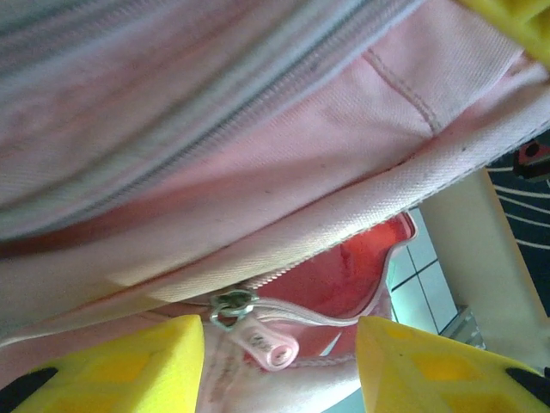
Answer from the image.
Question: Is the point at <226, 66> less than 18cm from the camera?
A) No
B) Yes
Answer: B) Yes

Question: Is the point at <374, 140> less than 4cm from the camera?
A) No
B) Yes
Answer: A) No

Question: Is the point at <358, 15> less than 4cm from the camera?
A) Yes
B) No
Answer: B) No

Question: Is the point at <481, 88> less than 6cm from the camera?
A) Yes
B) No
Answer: B) No

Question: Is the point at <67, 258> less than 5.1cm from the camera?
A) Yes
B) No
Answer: B) No

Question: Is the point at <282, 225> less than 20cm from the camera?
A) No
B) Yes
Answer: B) Yes

